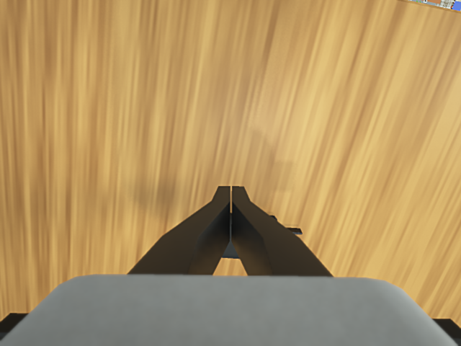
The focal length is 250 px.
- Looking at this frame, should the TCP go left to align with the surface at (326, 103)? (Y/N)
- N
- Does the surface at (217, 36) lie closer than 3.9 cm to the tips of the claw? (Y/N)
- N
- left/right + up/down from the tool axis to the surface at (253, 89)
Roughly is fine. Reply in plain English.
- To point right at the surface at (253, 89), I need to shift 1 cm right and 7 cm up.
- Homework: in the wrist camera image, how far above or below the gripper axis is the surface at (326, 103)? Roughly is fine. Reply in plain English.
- For the arm to point straight at the surface at (326, 103), its up/down shift in the gripper's own frame is 6 cm up.
